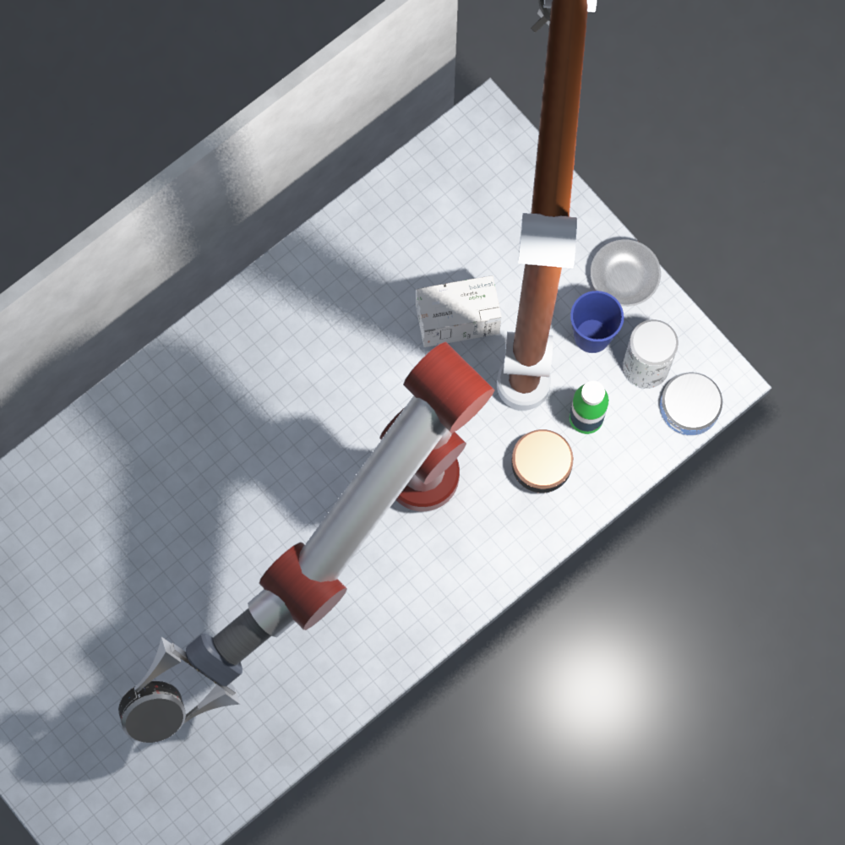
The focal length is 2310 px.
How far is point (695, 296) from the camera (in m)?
3.959
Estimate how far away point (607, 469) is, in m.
3.225
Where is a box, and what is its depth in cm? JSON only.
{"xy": [458, 311], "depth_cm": 320.2}
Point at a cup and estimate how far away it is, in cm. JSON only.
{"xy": [596, 320], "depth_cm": 327.7}
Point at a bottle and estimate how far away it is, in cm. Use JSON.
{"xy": [589, 407], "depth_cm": 313.4}
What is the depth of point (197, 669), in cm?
300.6
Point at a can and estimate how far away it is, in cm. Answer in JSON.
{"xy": [650, 353], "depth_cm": 314.1}
